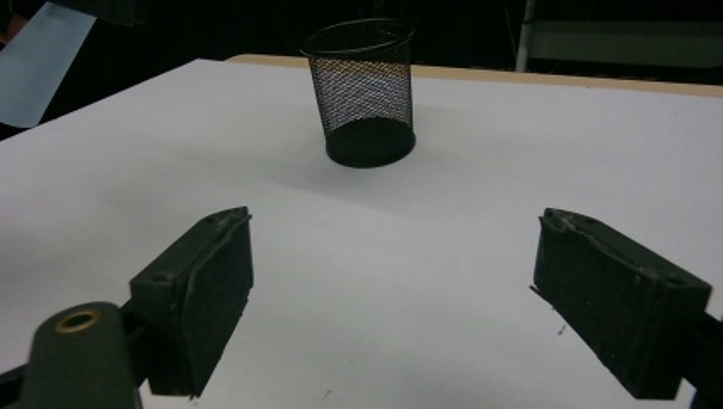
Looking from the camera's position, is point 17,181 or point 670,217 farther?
point 17,181

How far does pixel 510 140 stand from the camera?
32.4 cm

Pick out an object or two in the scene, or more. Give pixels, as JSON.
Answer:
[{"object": "black wire-mesh cup", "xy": [364, 94]}]

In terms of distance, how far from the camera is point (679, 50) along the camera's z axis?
127.8 centimetres

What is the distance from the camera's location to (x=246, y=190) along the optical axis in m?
0.312

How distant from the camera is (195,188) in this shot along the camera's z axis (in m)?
0.324

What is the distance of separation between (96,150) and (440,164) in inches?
14.55

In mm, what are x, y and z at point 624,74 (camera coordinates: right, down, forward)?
(1175, -578, 1636)

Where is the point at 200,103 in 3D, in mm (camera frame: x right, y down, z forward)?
(-209, -131, 481)

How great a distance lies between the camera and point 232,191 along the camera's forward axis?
0.313m

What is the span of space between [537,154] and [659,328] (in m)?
0.269

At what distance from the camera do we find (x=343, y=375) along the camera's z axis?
17.9 cm

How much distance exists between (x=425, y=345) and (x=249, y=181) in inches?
8.19

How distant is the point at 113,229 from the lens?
0.951 feet

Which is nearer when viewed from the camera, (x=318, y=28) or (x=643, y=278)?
(x=643, y=278)

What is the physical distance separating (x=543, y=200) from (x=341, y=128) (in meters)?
0.160

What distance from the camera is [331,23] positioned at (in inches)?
65.26

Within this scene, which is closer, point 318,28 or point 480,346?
point 480,346
